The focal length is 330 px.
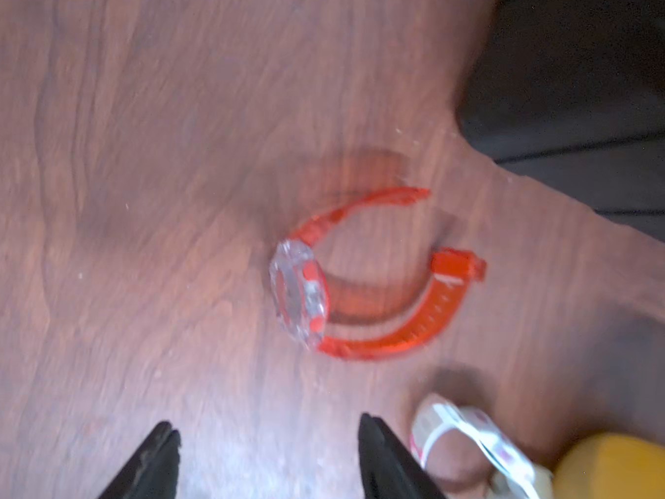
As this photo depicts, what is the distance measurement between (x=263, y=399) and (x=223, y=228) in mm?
83

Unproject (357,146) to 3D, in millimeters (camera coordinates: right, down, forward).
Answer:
(11, -48, 168)

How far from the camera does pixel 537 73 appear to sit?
132mm

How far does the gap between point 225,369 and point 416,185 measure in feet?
0.428

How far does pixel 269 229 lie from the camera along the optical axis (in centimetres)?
15.8

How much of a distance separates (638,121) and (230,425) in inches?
7.34

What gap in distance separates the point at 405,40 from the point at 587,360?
20.5 cm

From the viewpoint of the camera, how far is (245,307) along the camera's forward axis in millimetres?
158

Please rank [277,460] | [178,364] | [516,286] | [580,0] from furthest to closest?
1. [516,286]
2. [277,460]
3. [178,364]
4. [580,0]

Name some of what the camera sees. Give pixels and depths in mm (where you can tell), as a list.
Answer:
- white watch (472, 443)
- red watch (317, 291): 131 mm

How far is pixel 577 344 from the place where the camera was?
0.227 metres

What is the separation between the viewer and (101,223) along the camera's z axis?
132 millimetres

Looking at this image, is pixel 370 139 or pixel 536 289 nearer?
pixel 370 139

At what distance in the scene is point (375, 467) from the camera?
0.081m

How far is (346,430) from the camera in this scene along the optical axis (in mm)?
181

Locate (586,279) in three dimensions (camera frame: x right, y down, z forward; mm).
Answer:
(145, 16, 224)

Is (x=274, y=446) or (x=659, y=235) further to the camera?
(x=659, y=235)

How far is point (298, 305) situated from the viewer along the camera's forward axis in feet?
0.432
